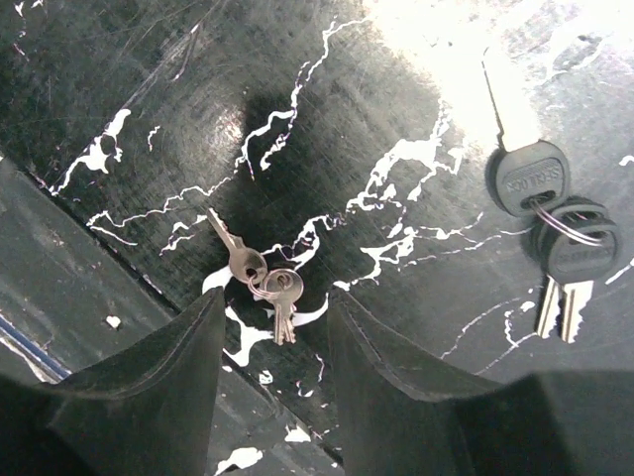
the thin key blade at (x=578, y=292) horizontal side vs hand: Right.
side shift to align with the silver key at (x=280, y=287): 8 millimetres right.
